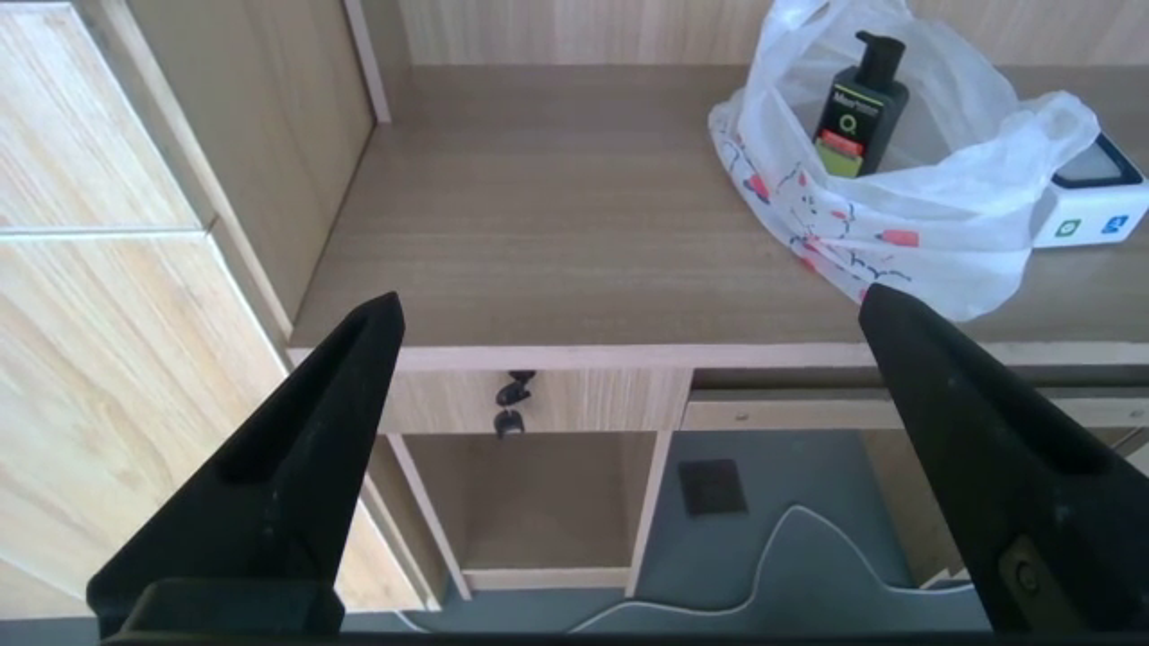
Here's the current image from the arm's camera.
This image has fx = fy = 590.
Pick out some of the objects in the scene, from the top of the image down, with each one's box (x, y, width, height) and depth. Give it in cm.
- white plastic bag: [709, 0, 390, 321], 40.2 cm
- black pump bottle: [813, 31, 95, 147], 52.0 cm
- white box: [1032, 135, 117, 113], 49.6 cm

